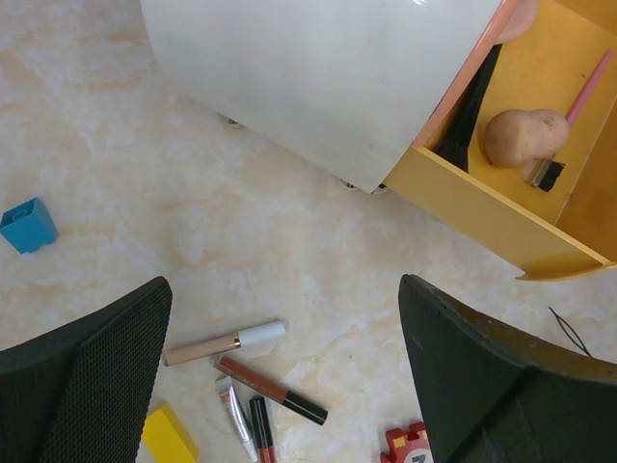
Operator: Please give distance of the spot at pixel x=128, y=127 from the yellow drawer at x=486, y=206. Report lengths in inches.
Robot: approximately 12.5in
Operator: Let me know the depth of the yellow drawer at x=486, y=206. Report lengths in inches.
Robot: approximately 9.3in
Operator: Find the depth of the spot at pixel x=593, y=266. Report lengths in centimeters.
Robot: approximately 23.0cm
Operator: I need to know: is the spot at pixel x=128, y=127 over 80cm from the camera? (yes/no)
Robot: no
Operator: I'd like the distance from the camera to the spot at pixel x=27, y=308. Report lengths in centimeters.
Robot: approximately 34.4cm
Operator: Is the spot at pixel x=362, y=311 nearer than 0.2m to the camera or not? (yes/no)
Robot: no
